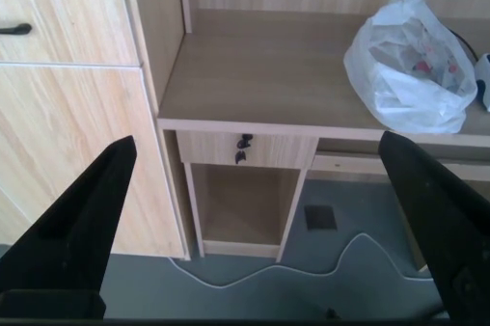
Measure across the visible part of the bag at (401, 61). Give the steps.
True size ≈ 24.6 cm
Opposite edges: (366, 20), (459, 129)
Size in the image = sqrt((459 - 366)^2 + (129 - 20)^2) = 143 px
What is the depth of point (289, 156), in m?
0.597
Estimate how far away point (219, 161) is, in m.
0.617
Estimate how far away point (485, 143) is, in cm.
52.4
